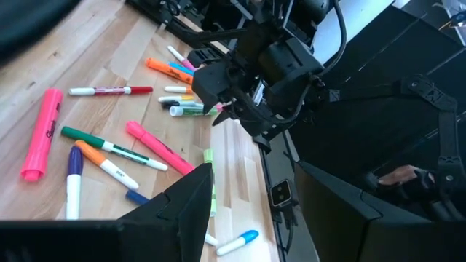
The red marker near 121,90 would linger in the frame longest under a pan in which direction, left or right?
left
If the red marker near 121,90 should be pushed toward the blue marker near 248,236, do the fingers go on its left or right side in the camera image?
left
